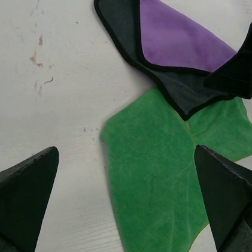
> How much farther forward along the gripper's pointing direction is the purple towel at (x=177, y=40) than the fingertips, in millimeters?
301 millimeters
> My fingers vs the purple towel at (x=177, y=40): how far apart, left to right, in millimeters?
80 millimeters right
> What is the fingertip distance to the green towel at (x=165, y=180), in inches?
9.4 inches
